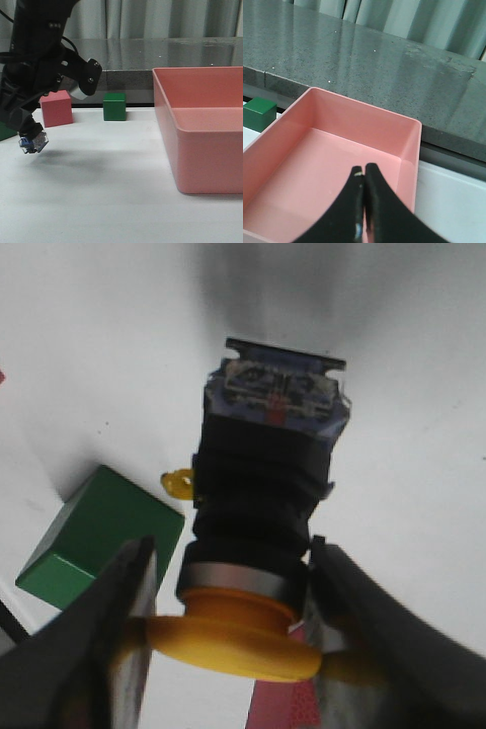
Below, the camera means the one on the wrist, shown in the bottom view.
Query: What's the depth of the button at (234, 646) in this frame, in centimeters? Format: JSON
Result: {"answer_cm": 8.8}
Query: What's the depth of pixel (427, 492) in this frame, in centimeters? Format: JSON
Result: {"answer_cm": 18.6}
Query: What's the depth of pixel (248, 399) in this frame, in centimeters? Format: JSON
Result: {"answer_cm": 11.9}
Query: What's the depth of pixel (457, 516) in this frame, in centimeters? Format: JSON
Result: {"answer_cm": 19.2}
